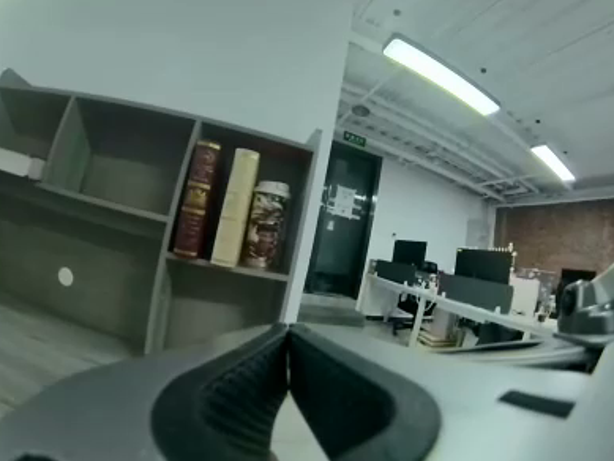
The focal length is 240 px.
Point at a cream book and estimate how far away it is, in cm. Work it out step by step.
Pixel: (231, 232)
Edge pixels: (223, 266), (249, 150)
Span in the image = sqrt((249 - 223)**2 + (266 - 150)**2) = 119 px
Actual span ~ 22.1 cm
Distance from the camera = focal length * actual span / span in the image = 240 * 22.1 / 119 = 44.6 cm
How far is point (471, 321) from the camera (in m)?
2.281
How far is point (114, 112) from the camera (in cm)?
45.5
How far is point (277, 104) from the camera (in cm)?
64.8
